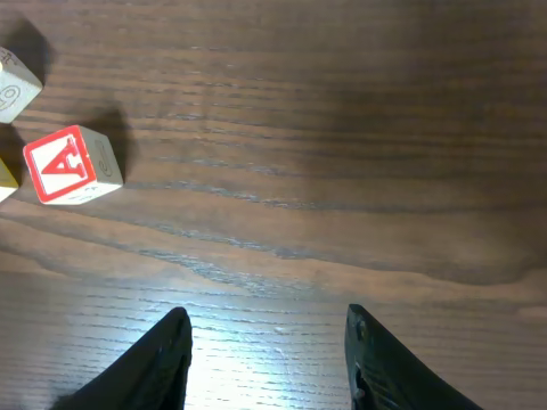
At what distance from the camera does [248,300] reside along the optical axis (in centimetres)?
19.4

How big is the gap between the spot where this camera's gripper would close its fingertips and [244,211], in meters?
0.106

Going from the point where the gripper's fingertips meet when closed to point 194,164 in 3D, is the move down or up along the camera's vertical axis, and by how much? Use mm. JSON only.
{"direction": "up", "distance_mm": 56}

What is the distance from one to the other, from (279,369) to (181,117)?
14.3cm

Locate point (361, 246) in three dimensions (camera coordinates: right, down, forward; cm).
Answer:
(4.5, 2.1, 19.3)

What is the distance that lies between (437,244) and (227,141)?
0.121 metres

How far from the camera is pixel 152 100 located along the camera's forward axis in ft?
0.648

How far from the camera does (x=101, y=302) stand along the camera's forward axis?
7.75 inches

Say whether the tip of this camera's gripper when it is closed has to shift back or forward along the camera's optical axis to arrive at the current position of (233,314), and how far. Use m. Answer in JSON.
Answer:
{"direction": "forward", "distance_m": 0.100}

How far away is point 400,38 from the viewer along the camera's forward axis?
0.634 ft

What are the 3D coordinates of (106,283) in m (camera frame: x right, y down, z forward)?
(-0.091, 0.042, 0.197)

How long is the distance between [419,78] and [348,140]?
0.161 feet

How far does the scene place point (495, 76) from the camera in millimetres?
191

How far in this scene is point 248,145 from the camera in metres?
0.195

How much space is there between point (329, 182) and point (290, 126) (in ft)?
0.118

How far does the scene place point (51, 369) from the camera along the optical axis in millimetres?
197

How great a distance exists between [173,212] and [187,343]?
11.3 cm

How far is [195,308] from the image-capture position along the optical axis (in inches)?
7.69

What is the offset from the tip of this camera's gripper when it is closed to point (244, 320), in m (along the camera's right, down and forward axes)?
(-0.012, 0.026, 0.099)

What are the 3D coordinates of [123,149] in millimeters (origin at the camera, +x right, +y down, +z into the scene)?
(-81, -30, 198)

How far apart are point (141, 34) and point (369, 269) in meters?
0.175

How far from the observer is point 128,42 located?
0.198 metres
